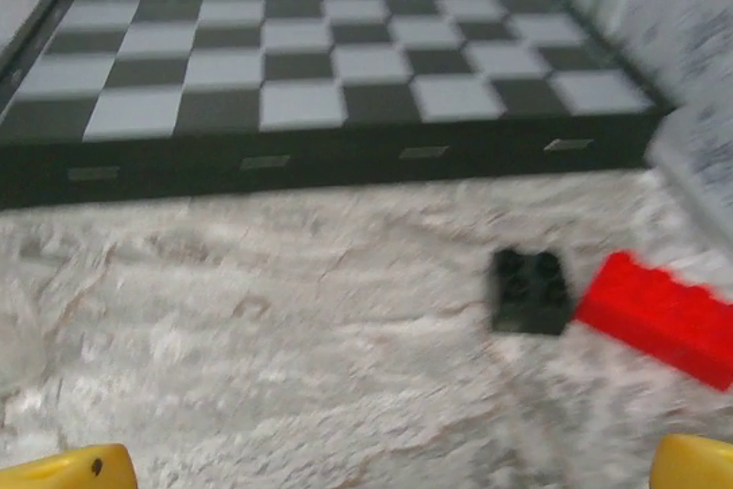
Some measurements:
**In image pixel coordinates, with x growing rightward, does the black brick at pixel x=531, y=290 have a larger x value than the red brick at pixel x=670, y=318?**
No.

**Name the side of the black brick at pixel x=531, y=290 where the red brick at pixel x=670, y=318 is, left or right.**
Right.

